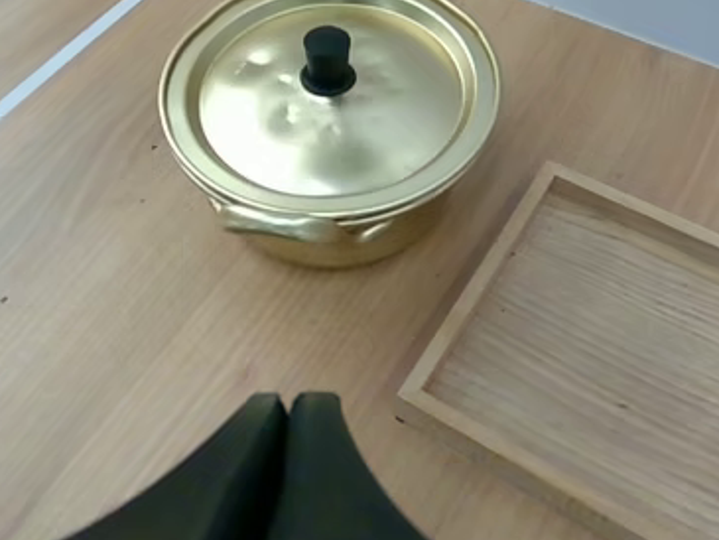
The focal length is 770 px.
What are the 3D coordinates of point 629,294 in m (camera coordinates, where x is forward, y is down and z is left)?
(0.381, 0.012, -0.135)

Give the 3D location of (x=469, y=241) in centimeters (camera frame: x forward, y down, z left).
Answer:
(41.3, -1.6, -6.0)

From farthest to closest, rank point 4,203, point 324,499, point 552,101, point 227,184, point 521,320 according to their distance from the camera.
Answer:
point 552,101 → point 4,203 → point 521,320 → point 227,184 → point 324,499

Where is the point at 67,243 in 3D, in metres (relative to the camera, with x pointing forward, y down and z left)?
(0.421, -0.015, 0.160)

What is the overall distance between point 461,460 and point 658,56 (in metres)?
0.302

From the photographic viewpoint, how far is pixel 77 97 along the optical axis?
18.95 inches

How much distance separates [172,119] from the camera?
0.370m

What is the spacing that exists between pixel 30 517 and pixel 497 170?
29.4cm

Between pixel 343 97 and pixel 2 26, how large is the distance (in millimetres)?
296

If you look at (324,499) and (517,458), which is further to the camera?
(517,458)

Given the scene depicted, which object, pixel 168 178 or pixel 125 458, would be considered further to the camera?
pixel 168 178

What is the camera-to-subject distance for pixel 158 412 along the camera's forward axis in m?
0.367

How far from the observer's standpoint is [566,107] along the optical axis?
46.3 cm

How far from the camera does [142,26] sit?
51.6 centimetres

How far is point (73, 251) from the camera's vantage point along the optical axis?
1.371 feet

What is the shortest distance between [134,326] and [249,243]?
2.88 inches

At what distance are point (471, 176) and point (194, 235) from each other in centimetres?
16.0

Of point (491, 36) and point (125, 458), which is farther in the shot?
point (491, 36)

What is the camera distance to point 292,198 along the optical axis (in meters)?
0.339

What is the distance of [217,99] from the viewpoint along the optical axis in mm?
380

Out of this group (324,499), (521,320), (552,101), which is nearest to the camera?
(324,499)

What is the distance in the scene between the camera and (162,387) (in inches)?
14.73

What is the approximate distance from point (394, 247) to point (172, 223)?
12.7 cm
